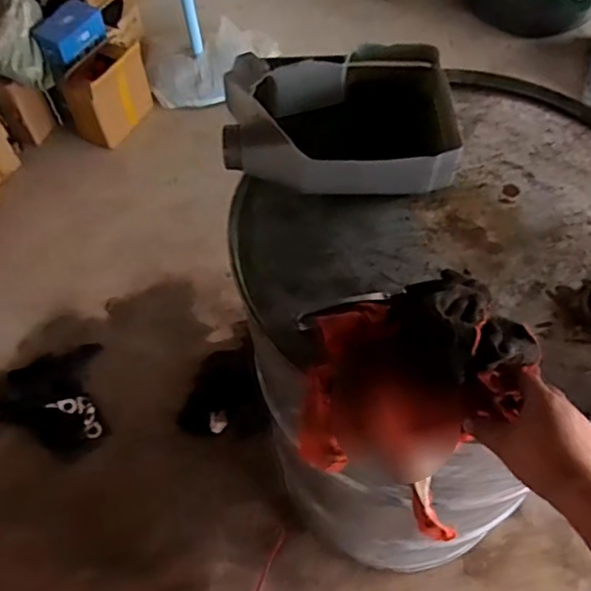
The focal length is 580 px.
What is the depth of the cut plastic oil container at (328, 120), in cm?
74.3
